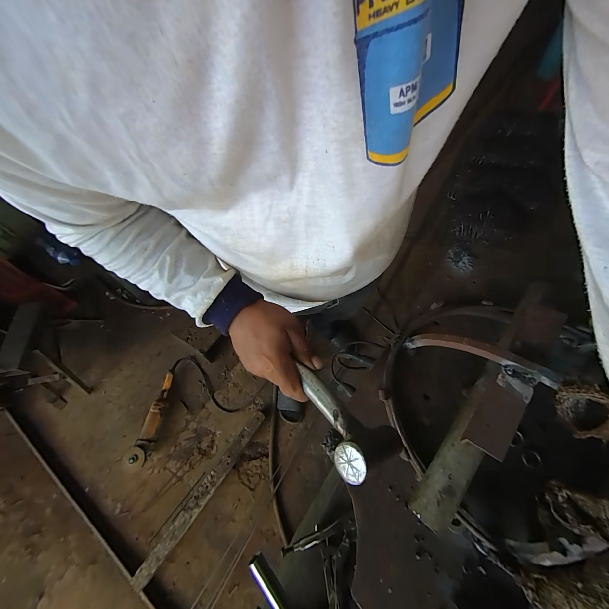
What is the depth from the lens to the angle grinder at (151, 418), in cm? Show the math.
Edges: (173, 375), (127, 468)
Actual size across the view ~ 43.0 cm
Size in pixels = sqrt((173 - 127)**2 + (468 - 375)**2) = 104 px
Focal length ~ 260 px
Depth = focal length * actual size / size in pixels = 260 * 43.0 / 104 = 107.5 cm
